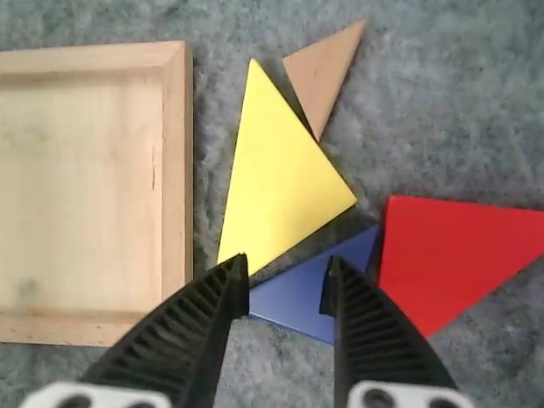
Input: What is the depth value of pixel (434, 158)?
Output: Depth: 152 millimeters.
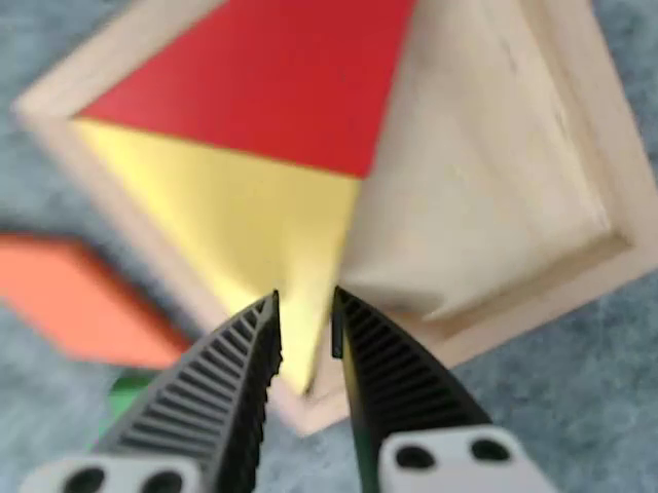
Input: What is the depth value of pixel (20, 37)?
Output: Depth: 111 millimeters.
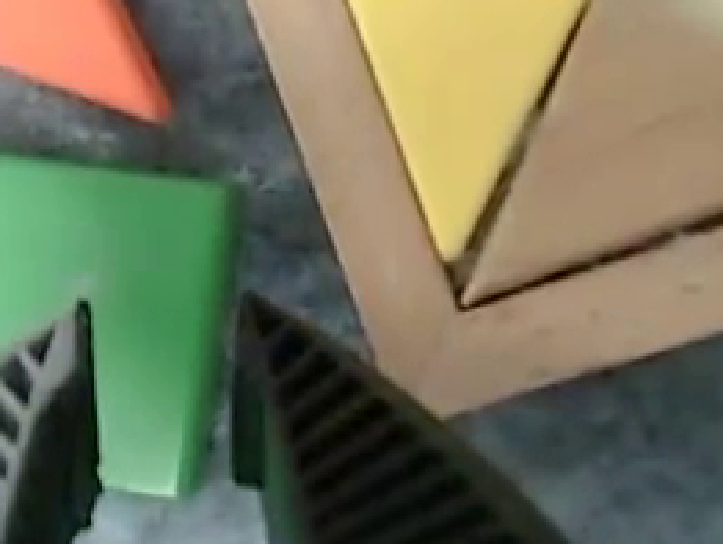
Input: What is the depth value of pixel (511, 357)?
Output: Depth: 132 millimeters.
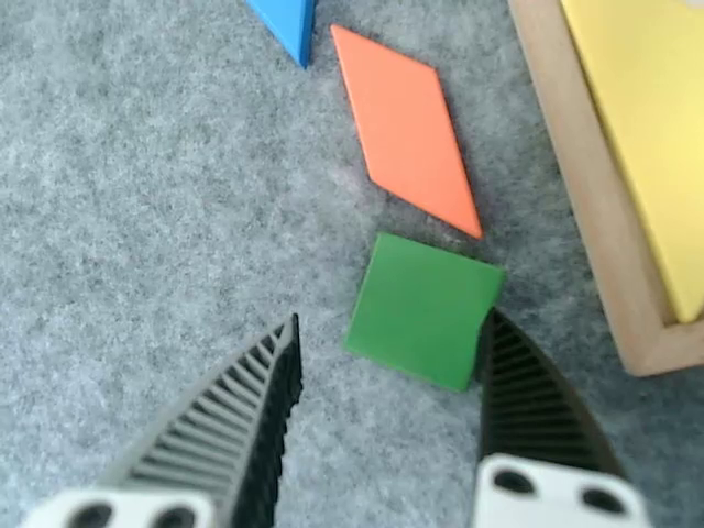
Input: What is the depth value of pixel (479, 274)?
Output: Depth: 132 millimeters.
